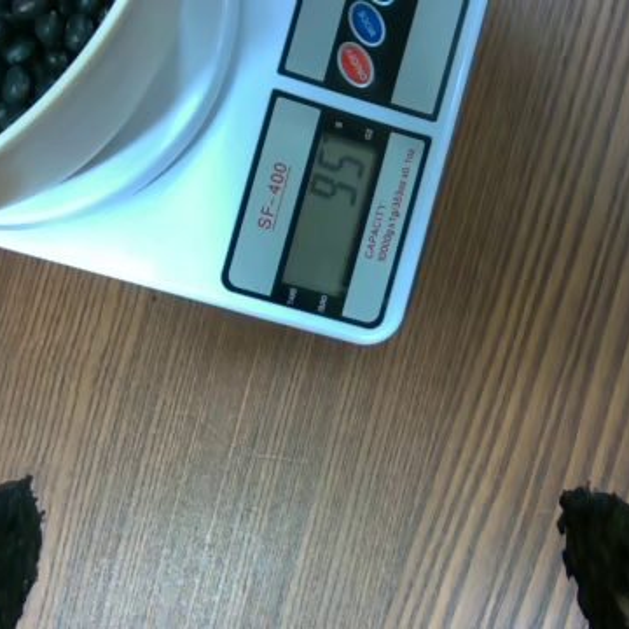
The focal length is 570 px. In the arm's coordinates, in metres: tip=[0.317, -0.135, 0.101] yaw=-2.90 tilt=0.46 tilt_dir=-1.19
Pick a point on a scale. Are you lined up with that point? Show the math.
Scale: pixel (250, 203)
Where the gripper would land: (333, 408)
Gap right in the picture: about -0.027 m
Gap up in the picture: about 0.070 m
Picture right, in the arm's axes = (cos(yaw), sin(yaw)) = (cos(-2.90), sin(-2.90)) = (-0.971, -0.239)
Picture up, in the arm's axes = (-sin(yaw), cos(yaw)) = (0.239, -0.971)
Move = gap right * picture right + gap up * picture up = -0.027 * (-0.971, -0.239) + 0.070 * (0.239, -0.971) = (0.043, -0.062) m
New position = tip + move = (0.317, -0.135) + (0.043, -0.062) = (0.360, -0.197) m
Distance to move = sqrt(0.043^2 + (-0.062)^2) = 0.075 m
Lined up (within 0.02 m)? 0.075 >= 0.02, so no
